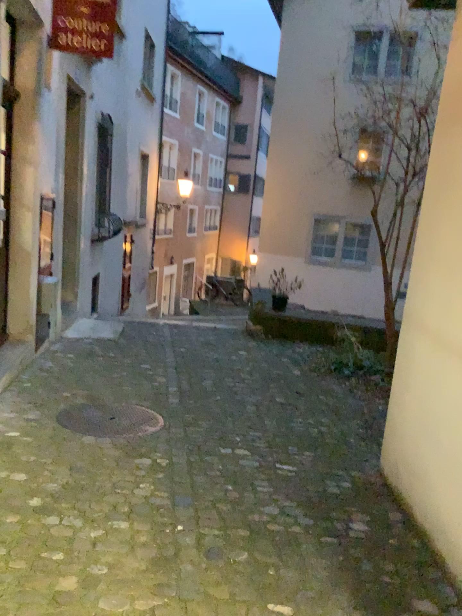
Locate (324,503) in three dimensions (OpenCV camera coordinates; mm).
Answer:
(500, 1065, 2688)

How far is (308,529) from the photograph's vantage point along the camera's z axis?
2387mm

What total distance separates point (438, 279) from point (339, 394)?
8.93 feet

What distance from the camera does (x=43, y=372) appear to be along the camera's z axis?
13.8 feet

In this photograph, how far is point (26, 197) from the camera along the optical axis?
14.3 ft

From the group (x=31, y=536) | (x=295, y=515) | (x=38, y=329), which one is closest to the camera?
(x=31, y=536)

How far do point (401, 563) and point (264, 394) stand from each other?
2.41 m

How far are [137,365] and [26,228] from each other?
1559 mm

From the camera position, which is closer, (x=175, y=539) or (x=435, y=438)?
(x=175, y=539)

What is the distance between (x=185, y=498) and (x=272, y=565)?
0.64m

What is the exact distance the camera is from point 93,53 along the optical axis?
3783 millimetres

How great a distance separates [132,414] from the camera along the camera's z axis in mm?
3592

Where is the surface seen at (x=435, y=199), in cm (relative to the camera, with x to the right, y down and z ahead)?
(95, -47, 237)

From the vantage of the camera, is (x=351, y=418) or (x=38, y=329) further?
(x=38, y=329)

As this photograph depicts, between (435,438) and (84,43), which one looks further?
(84,43)

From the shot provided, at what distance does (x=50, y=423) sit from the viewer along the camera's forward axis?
3227mm

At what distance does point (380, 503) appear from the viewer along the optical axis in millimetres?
2760

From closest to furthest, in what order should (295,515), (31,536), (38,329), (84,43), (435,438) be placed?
(31,536)
(435,438)
(295,515)
(84,43)
(38,329)

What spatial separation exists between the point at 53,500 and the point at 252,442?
4.60ft

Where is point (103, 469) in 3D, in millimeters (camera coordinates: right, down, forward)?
(-679, 900, 2727)

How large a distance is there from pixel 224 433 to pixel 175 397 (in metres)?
0.83

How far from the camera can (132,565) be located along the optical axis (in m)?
1.97

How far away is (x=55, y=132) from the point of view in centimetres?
482
